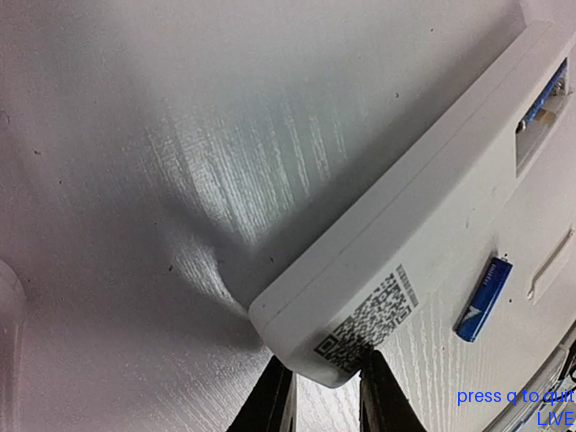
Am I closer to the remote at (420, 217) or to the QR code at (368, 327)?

The QR code

